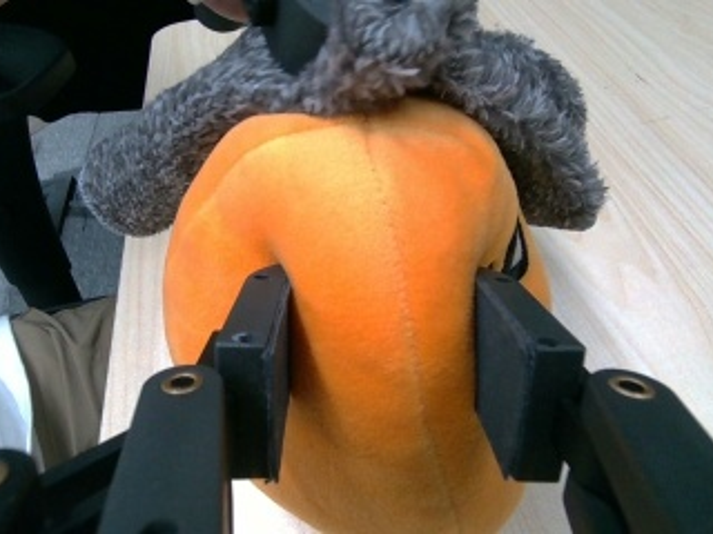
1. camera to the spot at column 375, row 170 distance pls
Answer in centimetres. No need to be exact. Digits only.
9
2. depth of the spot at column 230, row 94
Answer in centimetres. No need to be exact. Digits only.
12
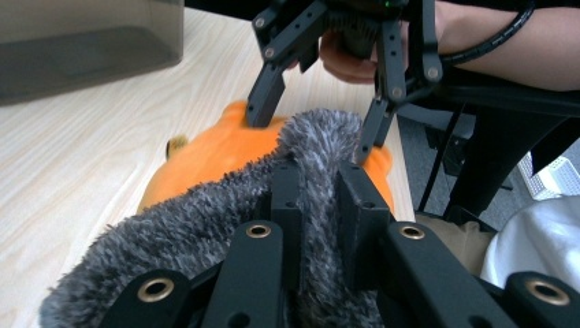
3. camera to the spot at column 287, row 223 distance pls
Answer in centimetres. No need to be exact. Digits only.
8
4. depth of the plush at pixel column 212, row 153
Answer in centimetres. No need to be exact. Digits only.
14
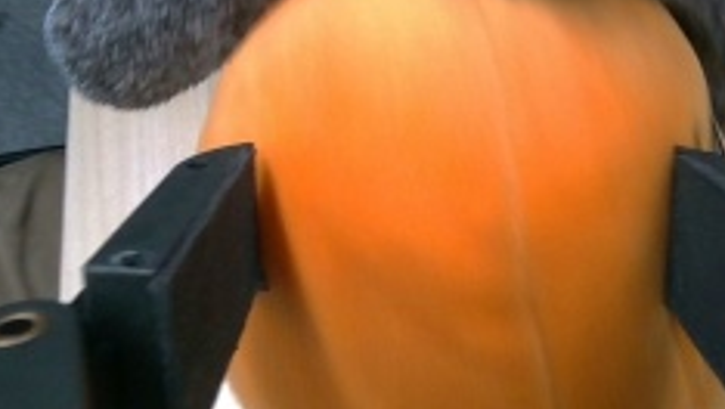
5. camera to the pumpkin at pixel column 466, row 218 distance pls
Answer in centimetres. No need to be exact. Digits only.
8
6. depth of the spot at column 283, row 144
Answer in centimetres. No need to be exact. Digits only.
9
